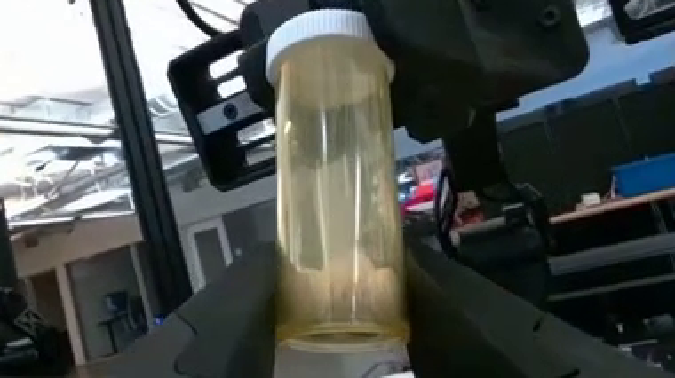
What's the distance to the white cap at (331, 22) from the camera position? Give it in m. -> Maybe 0.118m.
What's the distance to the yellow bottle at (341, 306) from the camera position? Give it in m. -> Maybe 0.092m.
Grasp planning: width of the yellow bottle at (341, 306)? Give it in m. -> It measures about 0.022m.
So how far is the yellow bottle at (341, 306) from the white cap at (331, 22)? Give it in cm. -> It's about 5.8cm.
